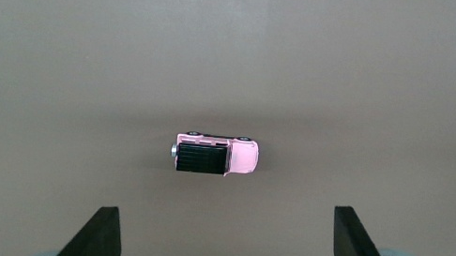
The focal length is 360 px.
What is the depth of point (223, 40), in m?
0.572
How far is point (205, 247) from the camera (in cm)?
59.5
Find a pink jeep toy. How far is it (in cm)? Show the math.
Location: (206, 154)
Endpoints: (172, 149), (257, 158)
Apparent size = sqrt((257 - 172)^2 + (158 - 149)^2) = 85 px
True size: about 12.8 cm
Distance from the camera = focal length * true size / apparent size = 360 * 12.8 / 85 = 54.2 cm
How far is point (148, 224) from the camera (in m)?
0.584
